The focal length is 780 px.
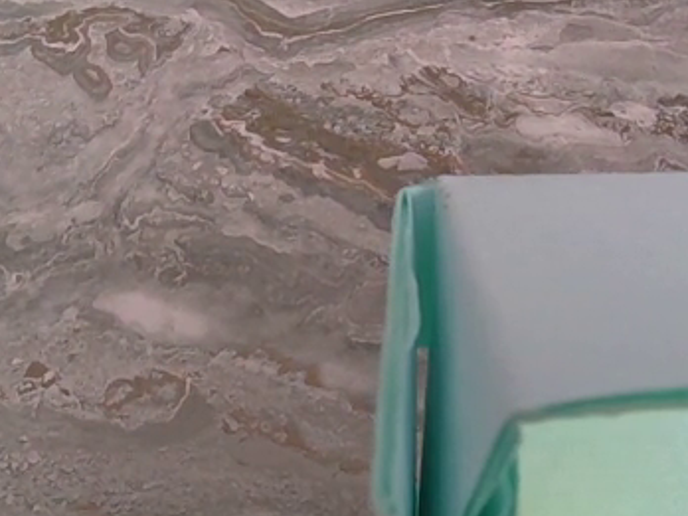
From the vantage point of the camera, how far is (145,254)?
238mm

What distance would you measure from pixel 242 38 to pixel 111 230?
9.8cm

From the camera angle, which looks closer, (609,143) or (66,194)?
(66,194)

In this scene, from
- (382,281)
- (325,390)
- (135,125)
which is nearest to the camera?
(325,390)

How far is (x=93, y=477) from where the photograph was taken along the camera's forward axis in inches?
7.74

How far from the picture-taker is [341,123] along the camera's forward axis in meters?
0.275

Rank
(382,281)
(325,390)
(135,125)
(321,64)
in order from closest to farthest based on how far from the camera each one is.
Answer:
(325,390)
(382,281)
(135,125)
(321,64)

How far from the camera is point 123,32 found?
297 millimetres

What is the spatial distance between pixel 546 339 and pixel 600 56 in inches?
10.64

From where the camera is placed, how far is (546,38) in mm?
310

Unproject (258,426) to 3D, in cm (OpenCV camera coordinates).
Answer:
(-2.3, 4.5, 20.6)

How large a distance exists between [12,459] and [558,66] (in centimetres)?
23.2

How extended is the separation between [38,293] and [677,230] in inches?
7.57

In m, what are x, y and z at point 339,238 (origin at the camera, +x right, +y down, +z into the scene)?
(-0.001, -0.006, 0.245)

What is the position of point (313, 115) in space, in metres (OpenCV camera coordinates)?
(-0.010, -0.049, 0.277)

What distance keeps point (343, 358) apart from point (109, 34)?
0.520 ft

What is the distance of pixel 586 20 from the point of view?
1.044 ft

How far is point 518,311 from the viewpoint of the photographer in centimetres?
6.8

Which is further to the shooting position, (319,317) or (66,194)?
(66,194)

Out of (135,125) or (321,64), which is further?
(321,64)

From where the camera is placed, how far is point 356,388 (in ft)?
0.700

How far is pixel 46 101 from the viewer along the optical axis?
0.899 ft

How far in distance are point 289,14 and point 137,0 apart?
2.26 inches
